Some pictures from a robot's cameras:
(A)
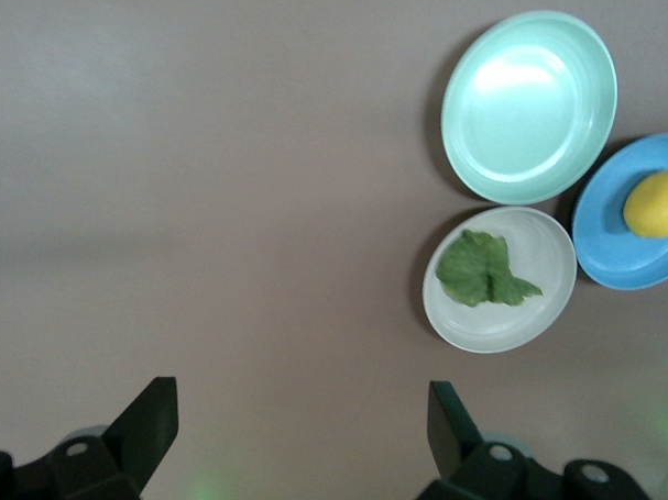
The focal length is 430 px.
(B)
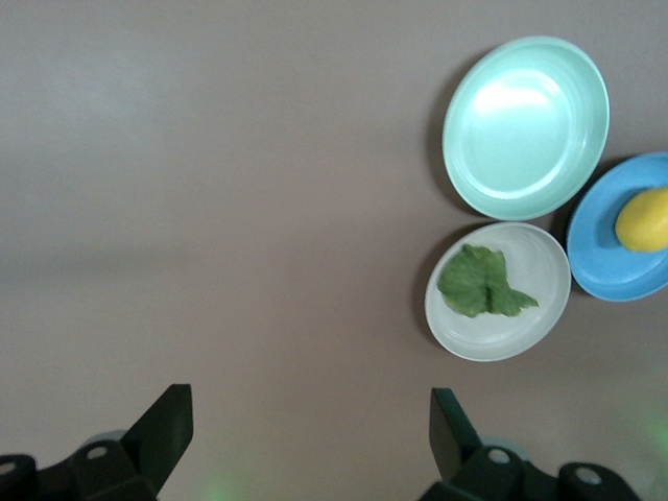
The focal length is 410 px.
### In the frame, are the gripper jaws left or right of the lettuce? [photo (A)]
left

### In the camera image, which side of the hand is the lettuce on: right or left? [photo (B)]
right

